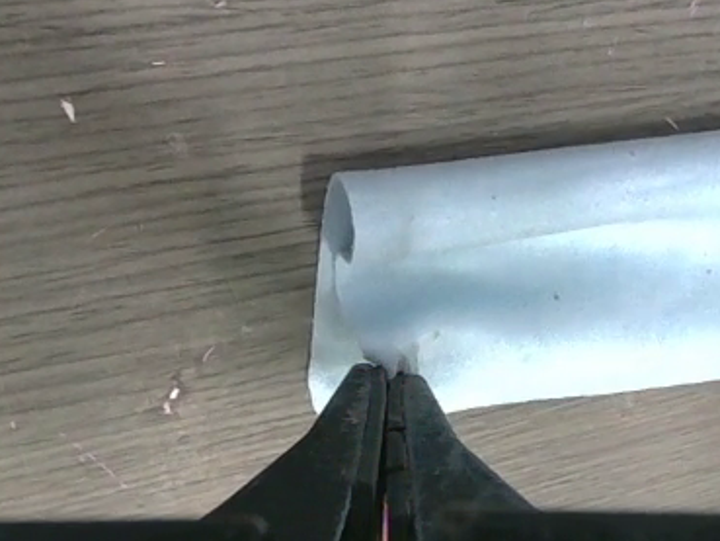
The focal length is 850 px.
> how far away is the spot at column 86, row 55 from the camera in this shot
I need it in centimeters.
11.2
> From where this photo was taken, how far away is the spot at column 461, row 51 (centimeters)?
12.7
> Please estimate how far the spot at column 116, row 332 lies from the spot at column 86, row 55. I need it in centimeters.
4.7
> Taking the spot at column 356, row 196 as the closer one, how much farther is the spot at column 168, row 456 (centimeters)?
2.9
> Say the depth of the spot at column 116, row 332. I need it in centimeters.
13.9
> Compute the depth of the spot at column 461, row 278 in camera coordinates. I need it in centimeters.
14.5
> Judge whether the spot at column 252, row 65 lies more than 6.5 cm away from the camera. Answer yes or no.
Yes.
